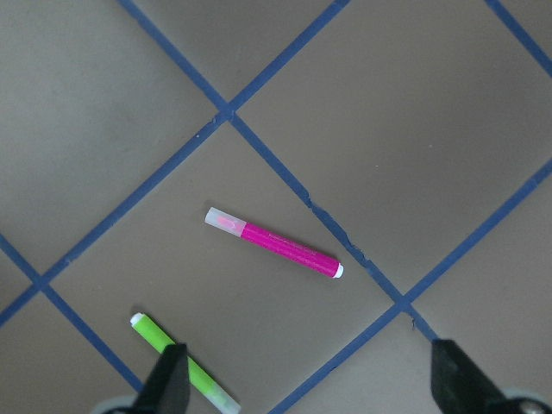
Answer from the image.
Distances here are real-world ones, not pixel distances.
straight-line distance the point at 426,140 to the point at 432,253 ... 10 cm
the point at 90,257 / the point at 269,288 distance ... 17 cm
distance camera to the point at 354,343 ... 36 cm
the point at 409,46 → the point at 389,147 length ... 9 cm
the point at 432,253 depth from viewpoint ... 36 cm
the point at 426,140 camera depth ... 35 cm
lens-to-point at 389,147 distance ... 35 cm
